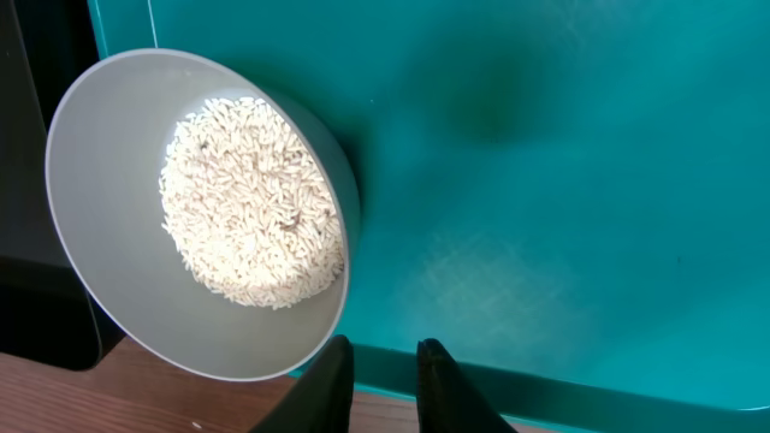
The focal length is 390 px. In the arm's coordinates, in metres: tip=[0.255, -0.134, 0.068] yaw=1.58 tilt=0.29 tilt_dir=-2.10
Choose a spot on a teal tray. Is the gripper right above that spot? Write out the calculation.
Teal tray: pixel (549, 124)
Going straight down, the gripper lands at: (428, 247)
Offset right in the image ≈ 0.040 m
Offset up in the image ≈ 0.051 m
Image right, in the arm's axes = (cos(yaw), sin(yaw)) = (cos(1.58), sin(1.58)) = (-0.009, 1.000)
Image up, in the arm's axes = (-sin(yaw), cos(yaw)) = (-1.000, -0.009)
Move = offset right × image right + offset up × image up = 0.040 × (-0.009, 1.000) + 0.051 × (-1.000, -0.009) = (-0.051, 0.040) m
Goal = tip + move = (0.255, -0.134) + (-0.051, 0.040) = (0.204, -0.094) m
Length of the move = √((-0.051)² + 0.040²) = 0.065 m
Lined up (within 0.02 m)? 0.065 ≥ 0.02, so no
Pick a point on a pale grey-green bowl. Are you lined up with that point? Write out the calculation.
Pale grey-green bowl: pixel (225, 340)
Going straight down, the gripper lands at: (428, 247)
Offset right in the image ≈ -0.079 m
Offset up in the image ≈ -0.040 m
Image right, in the arm's axes = (cos(yaw), sin(yaw)) = (cos(1.58), sin(1.58)) = (-0.009, 1.000)
Image up, in the arm's axes = (-sin(yaw), cos(yaw)) = (-1.000, -0.009)
Move = offset right × image right + offset up × image up = -0.079 × (-0.009, 1.000) + (-0.040) × (-1.000, -0.009) = (0.041, -0.079) m
Goal = tip + move = (0.255, -0.134) + (0.041, -0.079) = (0.296, -0.213) m
Length of the move = √(0.041² + (-0.079)²) = 0.089 m
Lined up (within 0.02 m)? 0.089 ≥ 0.02, so no
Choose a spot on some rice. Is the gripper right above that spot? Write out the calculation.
Rice: pixel (253, 223)
Going straight down, the gripper lands at: (428, 247)
Offset right in the image ≈ -0.068 m
Offset up in the image ≈ 0.010 m
Image right, in the arm's axes = (cos(yaw), sin(yaw)) = (cos(1.58), sin(1.58)) = (-0.009, 1.000)
Image up, in the arm's axes = (-sin(yaw), cos(yaw)) = (-1.000, -0.009)
Move = offset right × image right + offset up × image up = -0.068 × (-0.009, 1.000) + 0.010 × (-1.000, -0.009) = (-0.009, -0.068) m
Goal = tip + move = (0.255, -0.134) + (-0.009, -0.068) = (0.246, -0.202) m
Length of the move = √((-0.009)² + (-0.068)²) = 0.069 m
Lined up (within 0.02 m)? 0.069 ≥ 0.02, so no
